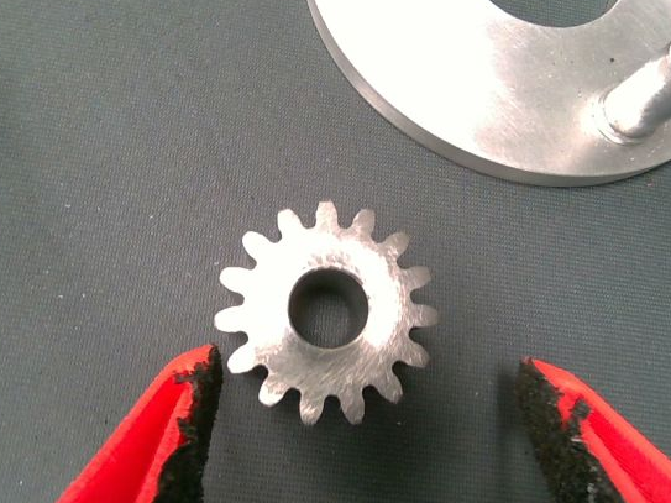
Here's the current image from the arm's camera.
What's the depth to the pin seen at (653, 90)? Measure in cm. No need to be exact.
11
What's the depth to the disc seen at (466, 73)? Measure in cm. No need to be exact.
12
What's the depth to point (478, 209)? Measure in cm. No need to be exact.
12
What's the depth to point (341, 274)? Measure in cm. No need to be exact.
9
